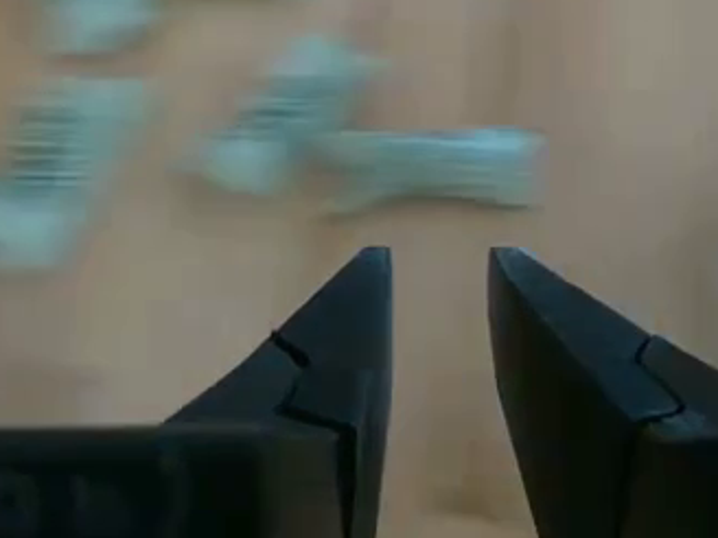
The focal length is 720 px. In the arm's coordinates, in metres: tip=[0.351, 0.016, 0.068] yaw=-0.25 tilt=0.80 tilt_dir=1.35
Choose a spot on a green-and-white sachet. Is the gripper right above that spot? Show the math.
Green-and-white sachet: at (432, 165)
Where the gripper would land: (438, 368)
Error right in the picture ≈ -0.001 m
Error up in the picture ≈ 0.051 m
Picture right, in the arm's axes = (cos(yaw), sin(yaw)) = (cos(-0.25), sin(-0.25)) = (0.969, -0.247)
Picture up, in the arm's axes = (-sin(yaw), cos(yaw)) = (0.247, 0.969)
Move = error right × picture right + error up × picture up = -0.001 × (0.969, -0.247) + 0.051 × (0.247, 0.969) = (0.012, 0.050) m
Target = tip + move = (0.351, 0.016) + (0.012, 0.050) = (0.363, 0.066) m
Distance to move = √(0.012² + 0.050²) = 0.051 m
Lined up (within 0.02 m)? 0.051 ≥ 0.02, so no
